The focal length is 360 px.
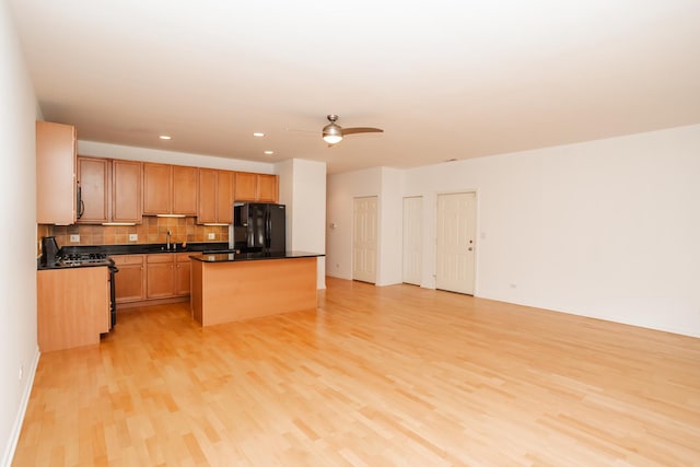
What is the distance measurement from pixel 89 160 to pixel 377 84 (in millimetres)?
4676

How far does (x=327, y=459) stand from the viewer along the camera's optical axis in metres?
2.07

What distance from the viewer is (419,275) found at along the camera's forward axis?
8000 mm

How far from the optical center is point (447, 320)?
511 cm

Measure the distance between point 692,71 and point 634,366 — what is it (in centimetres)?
266

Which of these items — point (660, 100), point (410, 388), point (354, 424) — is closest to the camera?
point (354, 424)

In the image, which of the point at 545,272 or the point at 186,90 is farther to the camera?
the point at 545,272

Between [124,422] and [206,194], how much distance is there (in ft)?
15.2

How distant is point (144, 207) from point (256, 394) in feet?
14.3

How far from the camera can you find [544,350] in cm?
395

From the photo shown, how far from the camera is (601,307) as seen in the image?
5.30 m

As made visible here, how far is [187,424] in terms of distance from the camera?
240cm

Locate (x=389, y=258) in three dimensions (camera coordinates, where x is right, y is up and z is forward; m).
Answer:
(0.89, -0.56, 8.14)

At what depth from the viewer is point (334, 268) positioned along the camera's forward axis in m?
9.20

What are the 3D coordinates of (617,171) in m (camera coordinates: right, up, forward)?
(3.77, 0.88, 5.13)

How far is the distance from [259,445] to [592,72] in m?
3.71

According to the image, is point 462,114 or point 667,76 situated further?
point 462,114

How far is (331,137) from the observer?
3963 millimetres

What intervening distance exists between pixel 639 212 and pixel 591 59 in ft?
10.5

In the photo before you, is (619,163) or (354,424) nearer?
(354,424)

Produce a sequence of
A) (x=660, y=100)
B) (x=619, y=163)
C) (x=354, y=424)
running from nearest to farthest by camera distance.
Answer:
(x=354, y=424), (x=660, y=100), (x=619, y=163)

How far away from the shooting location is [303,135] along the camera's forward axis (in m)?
5.14

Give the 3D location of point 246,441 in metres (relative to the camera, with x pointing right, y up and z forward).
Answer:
(-0.64, -1.28, 2.24)
